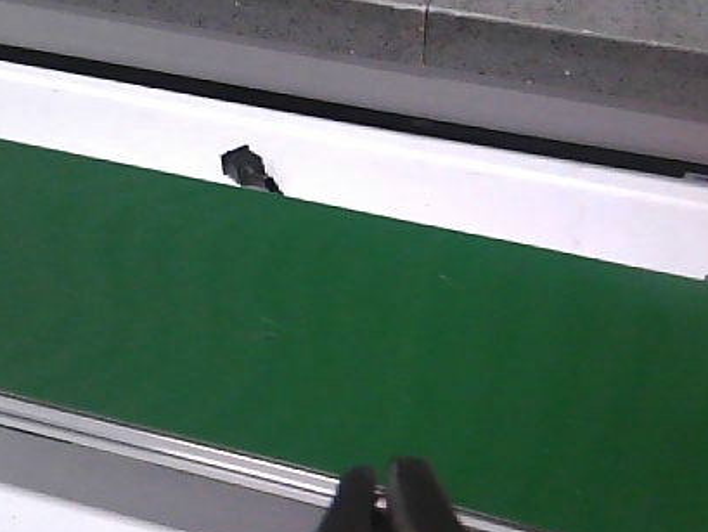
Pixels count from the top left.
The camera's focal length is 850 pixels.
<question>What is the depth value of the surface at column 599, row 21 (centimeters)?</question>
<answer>Close to 50.9 cm.</answer>
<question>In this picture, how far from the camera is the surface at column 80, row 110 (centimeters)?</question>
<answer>Its depth is about 60.8 cm.</answer>
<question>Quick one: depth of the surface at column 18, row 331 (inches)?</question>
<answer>That's 14.1 in.</answer>
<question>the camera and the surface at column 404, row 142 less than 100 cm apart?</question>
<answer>Yes.</answer>
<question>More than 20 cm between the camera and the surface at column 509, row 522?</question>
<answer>Yes.</answer>
